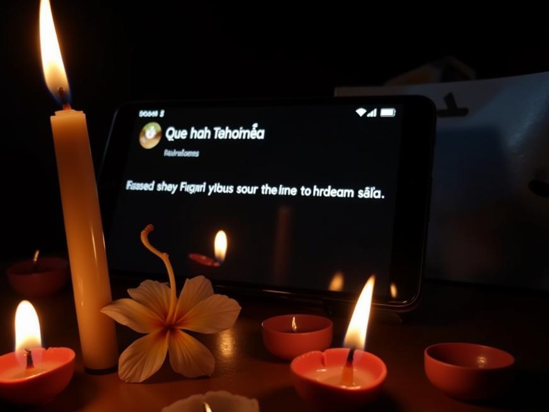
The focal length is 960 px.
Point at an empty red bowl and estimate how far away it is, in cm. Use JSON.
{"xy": [468, 370], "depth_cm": 38.4}
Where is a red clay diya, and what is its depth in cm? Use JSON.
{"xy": [30, 365], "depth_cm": 41.0}
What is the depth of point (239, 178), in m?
0.55
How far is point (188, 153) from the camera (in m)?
0.57
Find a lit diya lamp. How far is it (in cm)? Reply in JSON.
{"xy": [343, 368], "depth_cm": 40.1}
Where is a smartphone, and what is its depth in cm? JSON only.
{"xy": [273, 194], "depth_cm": 53.2}
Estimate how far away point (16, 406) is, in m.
0.40
